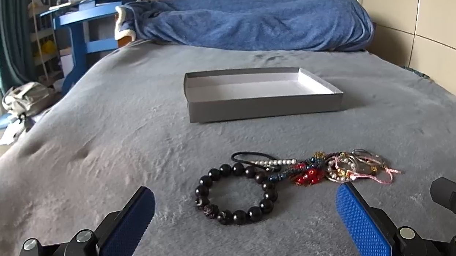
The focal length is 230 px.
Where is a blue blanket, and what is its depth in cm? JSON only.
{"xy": [300, 17], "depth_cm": 108.9}
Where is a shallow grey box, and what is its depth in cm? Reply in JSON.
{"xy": [234, 93], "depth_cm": 48.5}
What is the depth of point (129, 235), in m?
0.078
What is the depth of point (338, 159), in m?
0.264
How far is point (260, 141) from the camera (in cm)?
32.0
